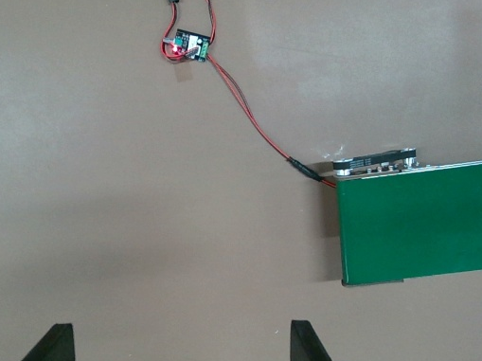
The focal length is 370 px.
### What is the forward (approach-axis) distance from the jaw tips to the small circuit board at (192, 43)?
0.375 m

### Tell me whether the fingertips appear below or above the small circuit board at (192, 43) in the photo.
below

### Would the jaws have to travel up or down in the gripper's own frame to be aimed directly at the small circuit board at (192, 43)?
up

